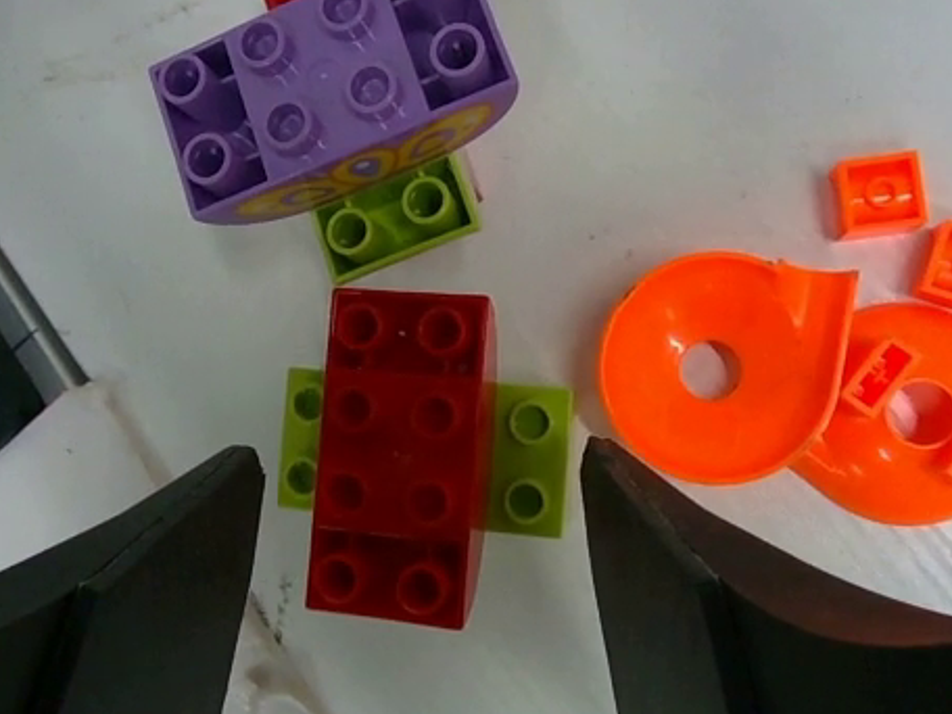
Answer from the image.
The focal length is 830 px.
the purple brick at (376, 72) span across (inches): 1.4
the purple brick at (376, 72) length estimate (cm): 6.0
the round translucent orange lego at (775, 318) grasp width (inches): 1.8
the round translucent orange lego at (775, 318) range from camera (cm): 16.8
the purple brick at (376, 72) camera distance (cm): 14.1
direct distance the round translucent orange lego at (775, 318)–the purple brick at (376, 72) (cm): 9.3
